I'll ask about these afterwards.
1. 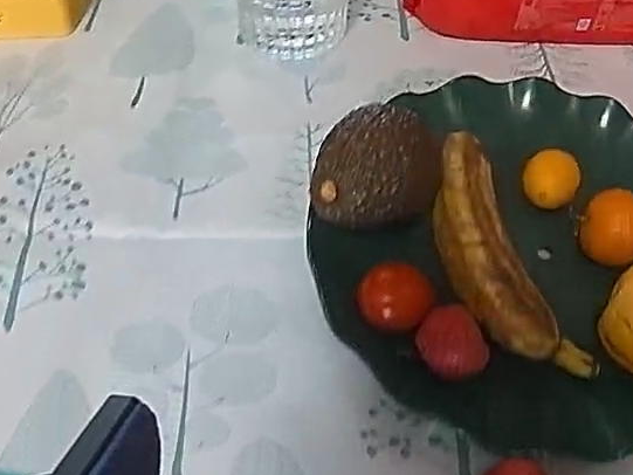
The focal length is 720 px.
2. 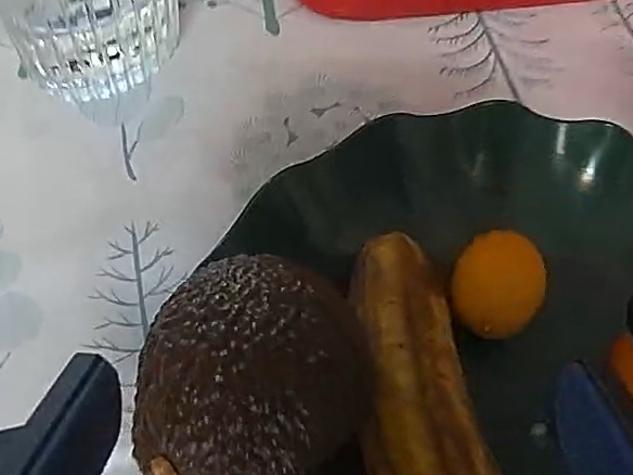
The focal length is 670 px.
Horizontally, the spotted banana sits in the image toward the right.
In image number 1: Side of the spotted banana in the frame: right.
